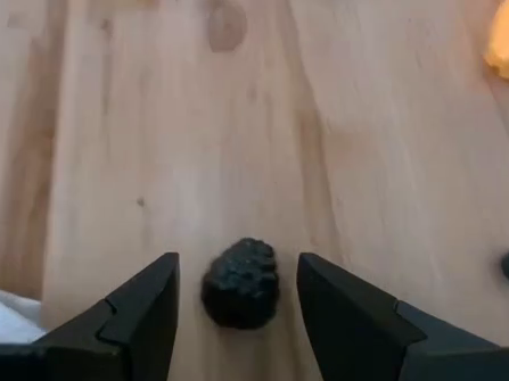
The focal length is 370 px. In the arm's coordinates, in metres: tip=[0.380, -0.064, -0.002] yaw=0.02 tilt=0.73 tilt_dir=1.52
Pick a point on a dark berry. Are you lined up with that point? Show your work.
Dark berry: pixel (241, 283)
Spot straight below the gripper: (245, 272)
Offset right in the picture ~ -0.001 m
Offset up in the picture ~ -0.003 m
Picture right, in the arm's axes = (cos(yaw), sin(yaw)) = (cos(0.02), sin(0.02)) = (1.000, 0.020)
Picture up, in the arm's axes = (-sin(yaw), cos(yaw)) = (-0.020, 1.000)
Move = offset right * picture right + offset up * picture up = -0.001 * (1.000, 0.020) + (-0.003) * (-0.020, 1.000) = (-0.001, -0.003) m
Target = tip + move = (0.380, -0.064) + (-0.001, -0.003) = (0.379, -0.067) m
Length of the move = sqrt((-0.001)**2 + (-0.003)**2) = 0.003 m
Lined up (within 0.02 m)? 0.003 < 0.02, so yes
